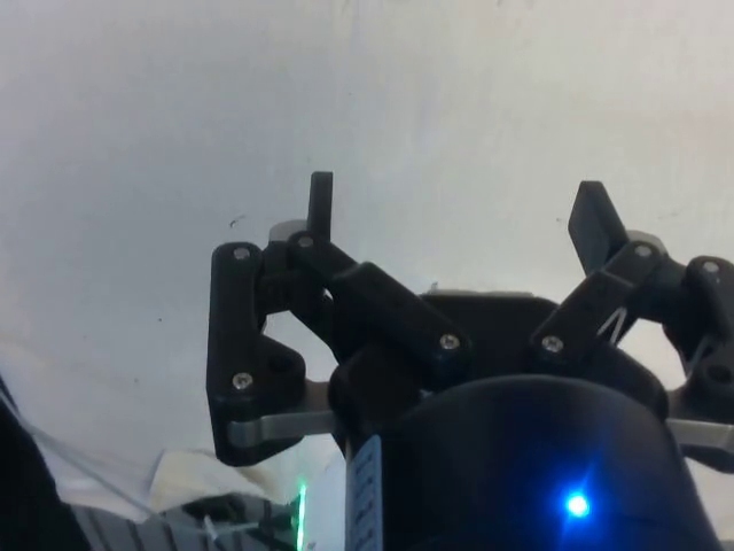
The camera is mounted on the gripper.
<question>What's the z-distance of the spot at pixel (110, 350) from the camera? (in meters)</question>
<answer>0.59m.</answer>
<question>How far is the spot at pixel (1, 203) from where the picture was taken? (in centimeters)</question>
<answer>49cm.</answer>
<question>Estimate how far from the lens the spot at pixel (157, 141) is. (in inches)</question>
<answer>18in.</answer>
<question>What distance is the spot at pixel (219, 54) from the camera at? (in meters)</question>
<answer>0.41m.</answer>
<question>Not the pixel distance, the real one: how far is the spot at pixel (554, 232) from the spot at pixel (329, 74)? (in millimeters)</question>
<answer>194mm.</answer>
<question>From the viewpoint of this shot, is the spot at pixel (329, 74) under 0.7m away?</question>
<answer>Yes.</answer>
